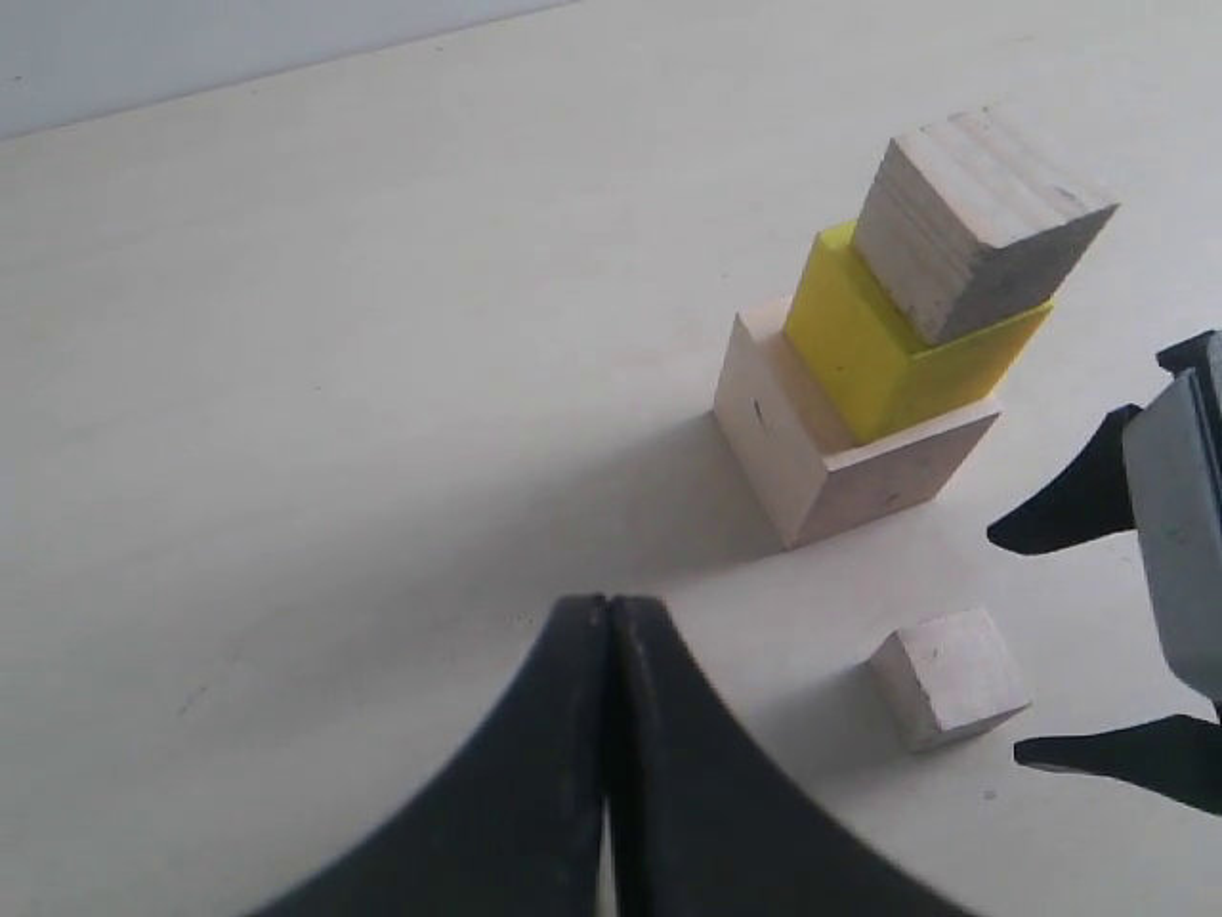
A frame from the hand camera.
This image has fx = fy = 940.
The small wooden cube at pixel column 948, row 673 is approximately 2.0 inches in width.
The distance from the camera to the yellow cube at pixel column 884, row 377 is 12.8 inches.
The small wooden cube at pixel column 948, row 673 sits 14.1 inches from the camera.
